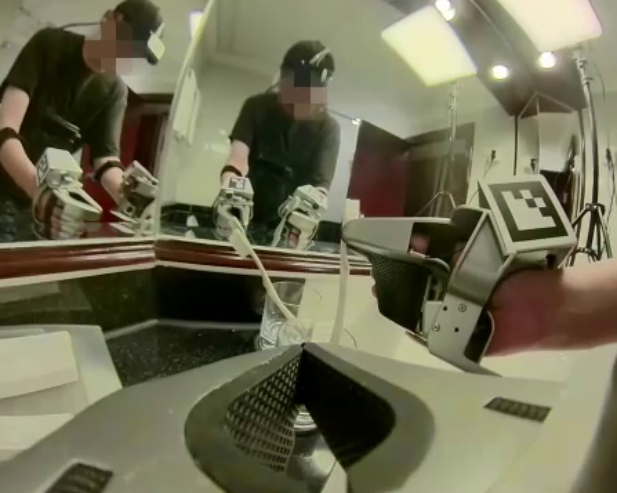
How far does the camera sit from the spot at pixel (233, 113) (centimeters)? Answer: The depth is 145.1 centimeters.
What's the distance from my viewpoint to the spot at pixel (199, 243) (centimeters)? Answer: Approximately 27.5 centimeters.
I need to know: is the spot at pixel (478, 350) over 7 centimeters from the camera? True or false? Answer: True
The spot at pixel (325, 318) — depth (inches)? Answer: That's 14.7 inches.
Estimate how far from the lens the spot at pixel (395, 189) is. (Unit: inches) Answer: Looks like 80.8 inches.
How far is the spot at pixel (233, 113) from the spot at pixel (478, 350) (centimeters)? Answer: Around 190.7 centimeters, point to point.
